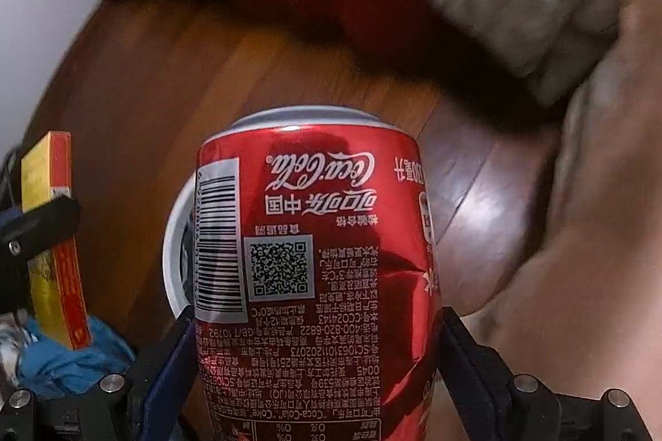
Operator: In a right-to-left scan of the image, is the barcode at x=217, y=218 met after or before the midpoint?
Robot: after
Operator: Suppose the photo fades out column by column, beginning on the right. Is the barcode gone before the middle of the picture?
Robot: no
